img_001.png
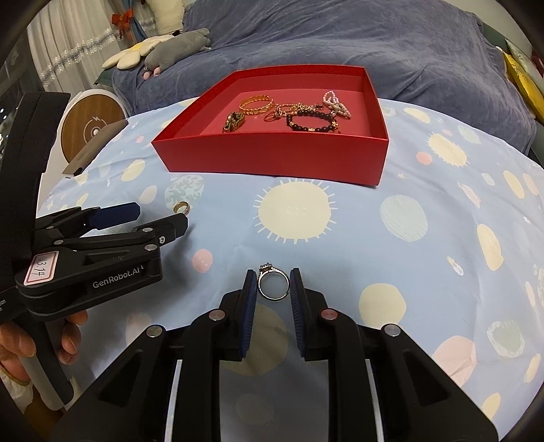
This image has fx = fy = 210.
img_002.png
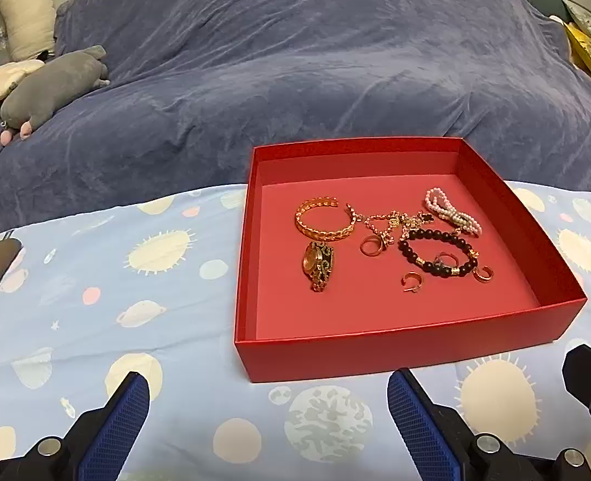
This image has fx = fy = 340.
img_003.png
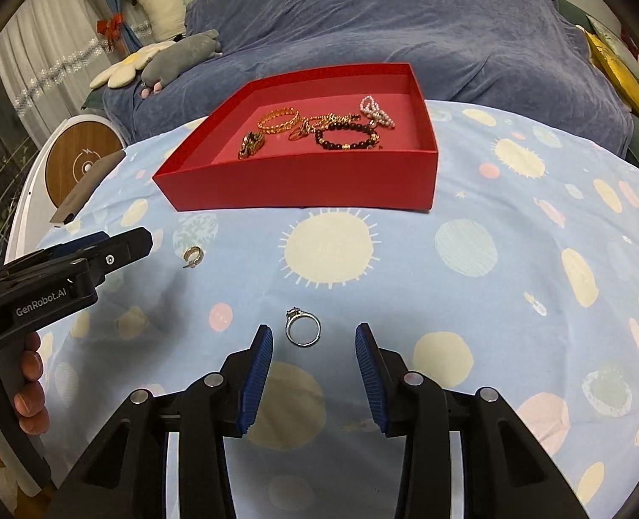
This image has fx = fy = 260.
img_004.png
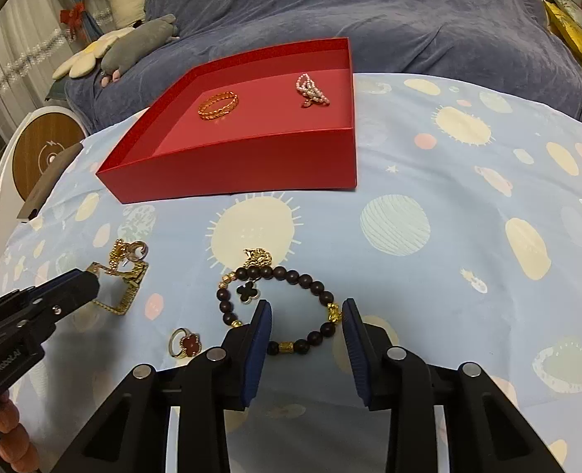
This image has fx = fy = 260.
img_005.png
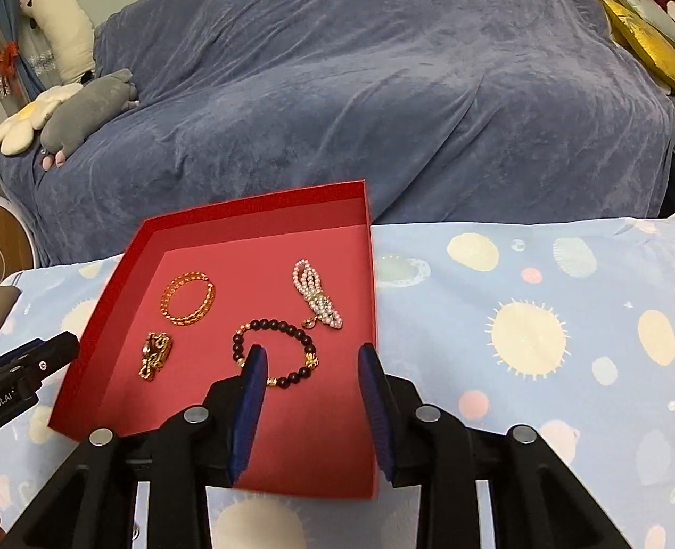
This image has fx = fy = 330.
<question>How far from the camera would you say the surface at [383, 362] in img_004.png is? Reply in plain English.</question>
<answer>The surface at [383, 362] in img_004.png has a depth from the camera of 7.1 cm.</answer>
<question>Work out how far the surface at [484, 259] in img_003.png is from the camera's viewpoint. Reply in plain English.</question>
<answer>The depth at the surface at [484, 259] in img_003.png is 14.7 cm.</answer>
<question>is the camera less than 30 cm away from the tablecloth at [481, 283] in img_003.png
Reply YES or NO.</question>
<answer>YES</answer>
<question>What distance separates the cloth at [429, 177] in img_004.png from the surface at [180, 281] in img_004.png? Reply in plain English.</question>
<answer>The cloth at [429, 177] in img_004.png and the surface at [180, 281] in img_004.png sit about 19.5 cm from each other.</answer>
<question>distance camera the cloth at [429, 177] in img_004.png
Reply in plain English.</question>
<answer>Relative to the camera, the cloth at [429, 177] in img_004.png sits at a depth of 16.7 cm.</answer>
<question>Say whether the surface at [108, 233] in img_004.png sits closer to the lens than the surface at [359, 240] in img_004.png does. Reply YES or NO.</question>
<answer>NO</answer>
